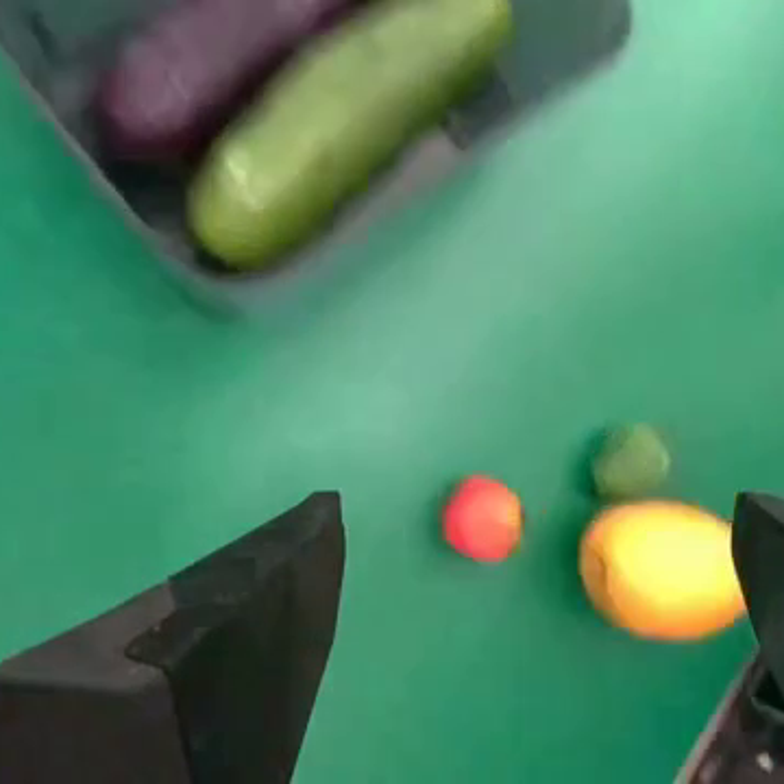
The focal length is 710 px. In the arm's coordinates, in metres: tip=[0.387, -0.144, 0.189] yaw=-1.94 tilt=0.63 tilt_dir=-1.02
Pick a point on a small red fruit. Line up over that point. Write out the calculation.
Small red fruit: at (480, 512)
Spot straight below the gripper: (312, 507)
Error right in the image ≈ 0.059 m
Error up in the image ≈ -0.002 m
Image right, in the arm's axes = (cos(yaw), sin(yaw)) = (cos(-1.94), sin(-1.94)) = (-0.361, -0.933)
Image up, in the arm's axes = (-sin(yaw), cos(yaw)) = (0.933, -0.361)
Move = error right × image right + error up × image up = 0.059 × (-0.361, -0.933) + (-0.002) × (0.933, -0.361) = (-0.023, -0.054) m
Goal = tip + move = (0.387, -0.144) + (-0.023, -0.054) = (0.364, -0.198) m
Length of the move = √((-0.023)² + (-0.054)²) = 0.059 m
Lined up already (within 0.02 m)? 0.059 ≥ 0.02, so no
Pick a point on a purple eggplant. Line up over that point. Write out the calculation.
Purple eggplant: at (199, 62)
Spot straight below the gripper: (312, 507)
Error right in the image ≈ -0.053 m
Error up in the image ≈ 0.152 m
Image right, in the arm's axes = (cos(yaw), sin(yaw)) = (cos(-1.94), sin(-1.94)) = (-0.361, -0.933)
Image up, in the arm's axes = (-sin(yaw), cos(yaw)) = (0.933, -0.361)
Move = error right × image right + error up × image up = -0.053 × (-0.361, -0.933) + 0.152 × (0.933, -0.361) = (0.161, -0.005) m
Goal = tip + move = (0.387, -0.144) + (0.161, -0.005) = (0.548, -0.149) m
Length of the move = √(0.161² + (-0.005)²) = 0.161 m
Lined up already (within 0.02 m)? 0.161 ≥ 0.02, so no
